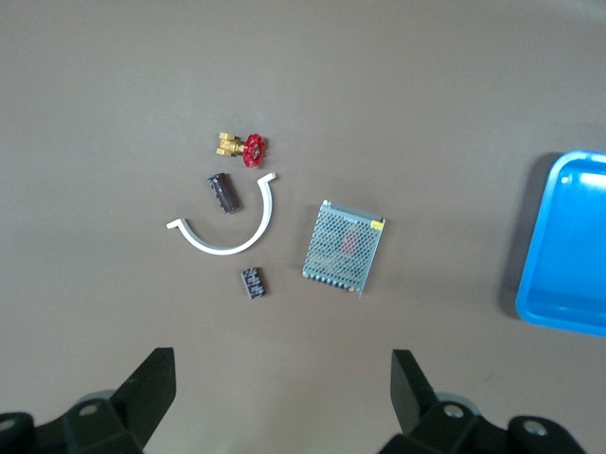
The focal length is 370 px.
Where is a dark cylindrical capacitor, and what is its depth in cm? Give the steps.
Pixel: (222, 186)
Edges: (216, 175), (233, 211)
Size in pixels = √((233 - 216)² + (211 - 175)²) = 40 px
Physical size ≈ 6.3 cm
Distance = focal length × physical size / size in pixels = 370 × 6.3 / 40 = 58.3 cm
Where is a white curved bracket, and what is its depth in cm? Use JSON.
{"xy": [196, 241], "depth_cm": 60.7}
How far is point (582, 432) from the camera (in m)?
0.61
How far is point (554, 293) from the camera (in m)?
0.57
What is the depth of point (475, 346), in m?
0.60
